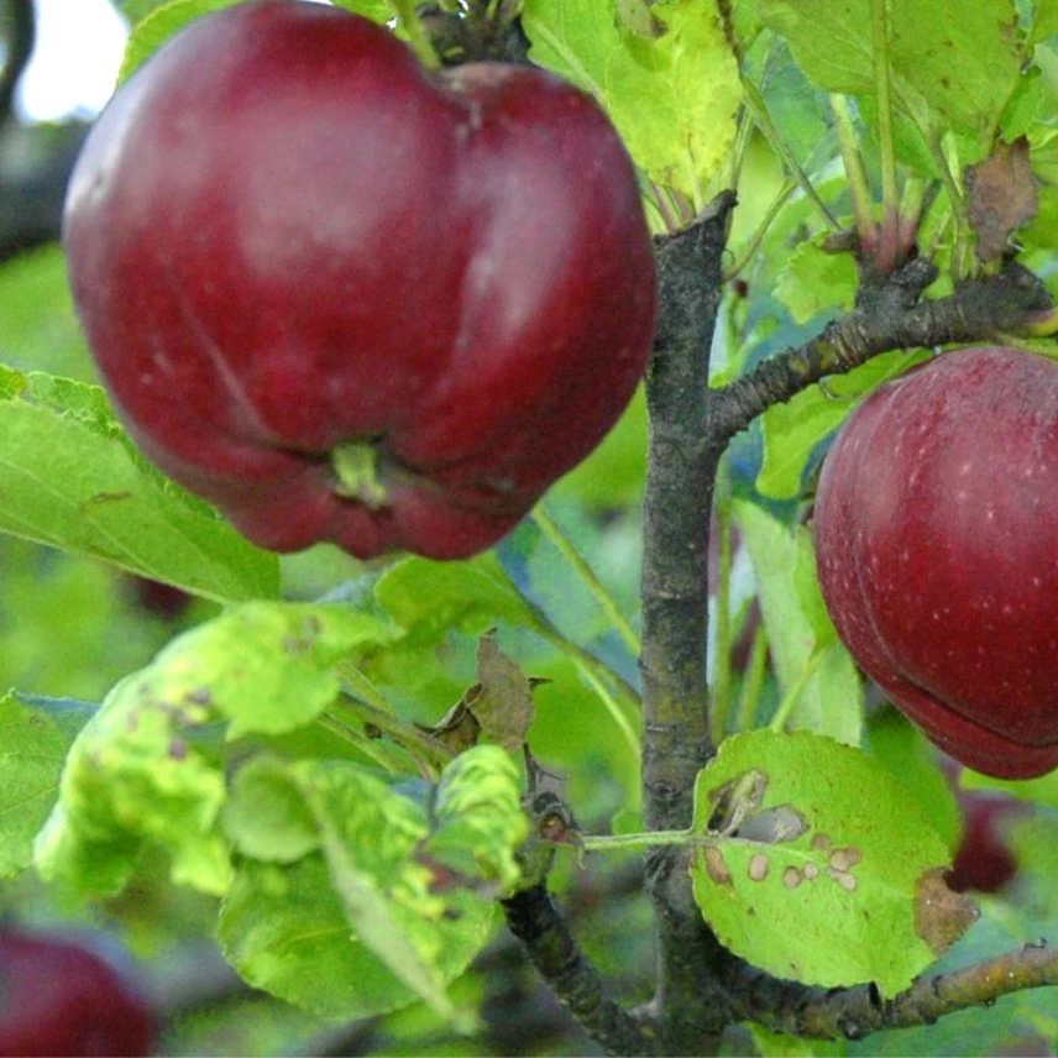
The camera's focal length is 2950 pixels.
Question: the dark red apple @ (1041,554) vs the green leaf @ (172,748), which is further away
Answer: dark red apple

Question: I'd like to know the width of the tree twig @ (681,616). Report lengths in metres. Digits only.
Answer: 0.009

Question: Please tell me the depth of the tree twig @ (681,616) as seen from the camera. Report lengths in metres. Digits only.
Answer: 0.469

